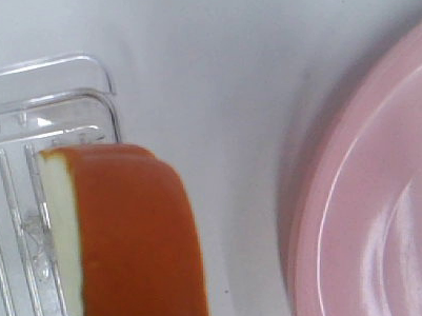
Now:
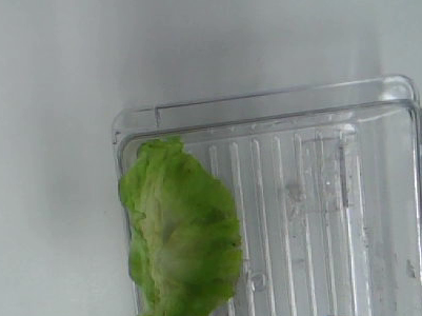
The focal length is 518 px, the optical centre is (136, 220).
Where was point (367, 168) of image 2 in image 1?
hidden
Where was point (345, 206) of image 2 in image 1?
hidden
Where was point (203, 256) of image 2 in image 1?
out of view
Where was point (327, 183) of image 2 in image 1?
hidden
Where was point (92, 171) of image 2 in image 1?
out of view
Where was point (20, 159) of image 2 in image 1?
out of view
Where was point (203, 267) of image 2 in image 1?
out of view
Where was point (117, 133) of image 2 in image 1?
out of view
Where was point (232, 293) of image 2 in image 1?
out of view
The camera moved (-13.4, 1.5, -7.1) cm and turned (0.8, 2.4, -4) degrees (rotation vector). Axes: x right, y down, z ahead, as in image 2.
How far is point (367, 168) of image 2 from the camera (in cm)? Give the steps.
Match in image 1: hidden, so can't triangulate
Depth ≈ 27.8 cm
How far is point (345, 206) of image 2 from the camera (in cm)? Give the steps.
Match in image 1: hidden, so can't triangulate
Depth ≈ 28.0 cm
